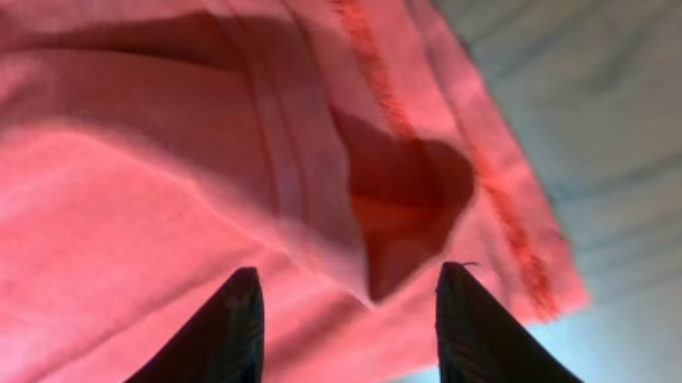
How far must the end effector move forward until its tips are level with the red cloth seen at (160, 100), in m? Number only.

0.067

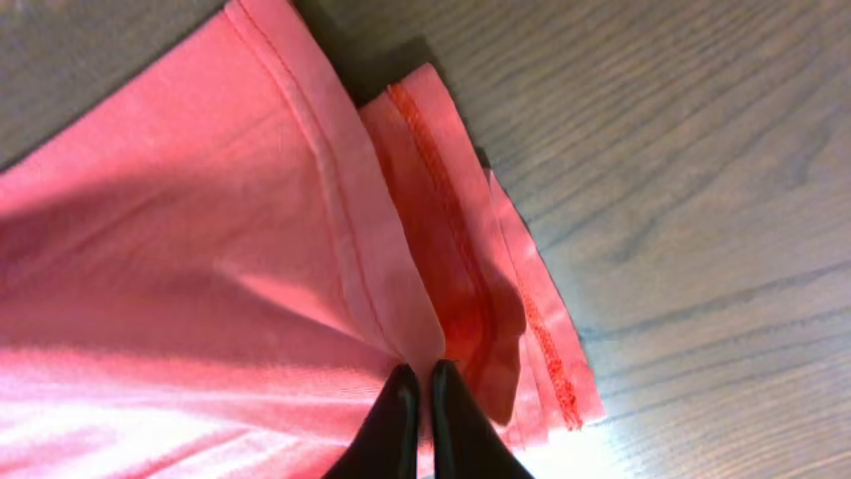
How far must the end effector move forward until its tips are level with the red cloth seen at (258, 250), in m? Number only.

0.083

